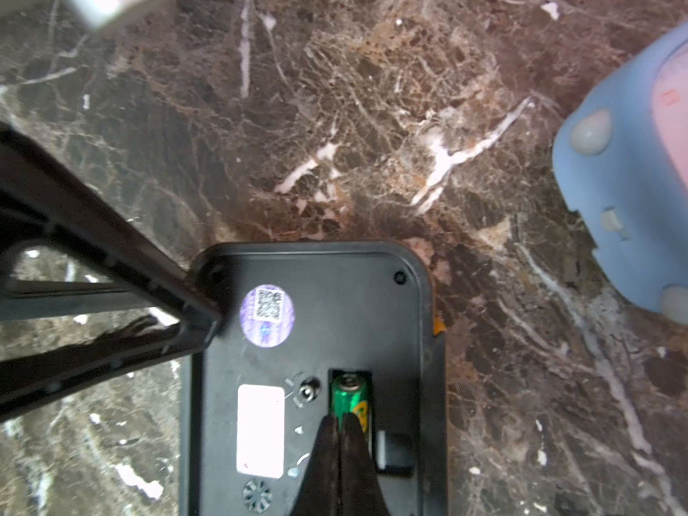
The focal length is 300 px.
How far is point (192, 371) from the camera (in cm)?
12.1
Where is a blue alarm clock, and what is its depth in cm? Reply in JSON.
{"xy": [661, 143], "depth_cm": 8.5}
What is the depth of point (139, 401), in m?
0.170
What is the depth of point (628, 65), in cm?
9.7
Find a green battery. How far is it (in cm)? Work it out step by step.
Position in the image: (350, 387)
Opposite edges: (331, 410), (370, 408)
Span in pixels = √((370 - 331)² + (410 - 408)²) = 39 px
True span ≈ 1.4 cm
Depth = focal length × true span / span in pixels = 300 × 1.4 / 39 = 10.8 cm
